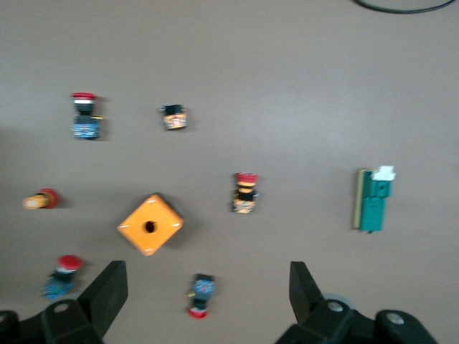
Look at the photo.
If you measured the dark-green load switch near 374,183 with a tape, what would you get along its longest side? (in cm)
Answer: 12.5 centimeters
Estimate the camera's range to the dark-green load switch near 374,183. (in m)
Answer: 0.524 meters
